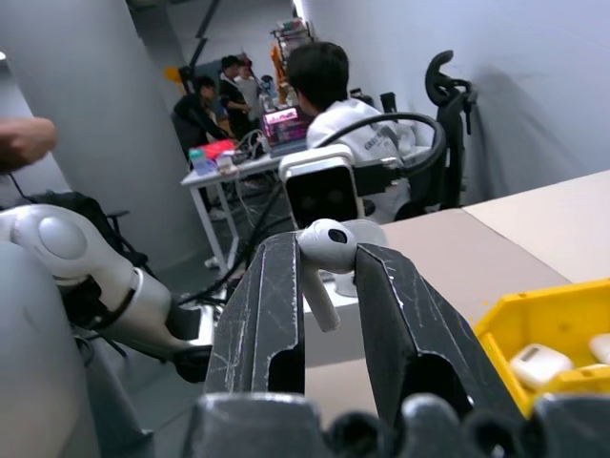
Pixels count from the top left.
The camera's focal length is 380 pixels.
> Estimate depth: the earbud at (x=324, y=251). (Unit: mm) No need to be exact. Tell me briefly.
Maybe 95 mm.
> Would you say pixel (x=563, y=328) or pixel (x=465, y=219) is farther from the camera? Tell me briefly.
That would be pixel (x=465, y=219).
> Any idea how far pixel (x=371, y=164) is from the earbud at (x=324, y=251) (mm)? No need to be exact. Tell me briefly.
It comes to 150 mm.
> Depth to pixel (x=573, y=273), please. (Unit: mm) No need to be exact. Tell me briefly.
About 488 mm from the camera.
